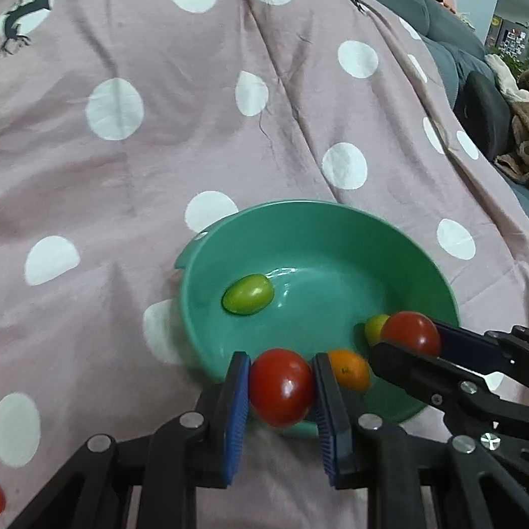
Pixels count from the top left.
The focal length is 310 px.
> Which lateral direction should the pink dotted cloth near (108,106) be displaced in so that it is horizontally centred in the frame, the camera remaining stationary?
right
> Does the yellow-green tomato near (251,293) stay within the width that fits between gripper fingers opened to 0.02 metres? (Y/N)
N
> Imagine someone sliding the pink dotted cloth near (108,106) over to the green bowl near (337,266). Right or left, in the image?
right
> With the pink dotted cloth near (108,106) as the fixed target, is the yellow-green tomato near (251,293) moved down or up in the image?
up
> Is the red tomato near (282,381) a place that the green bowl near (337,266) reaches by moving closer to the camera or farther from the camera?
closer
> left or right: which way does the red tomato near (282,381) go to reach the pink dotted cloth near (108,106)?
left
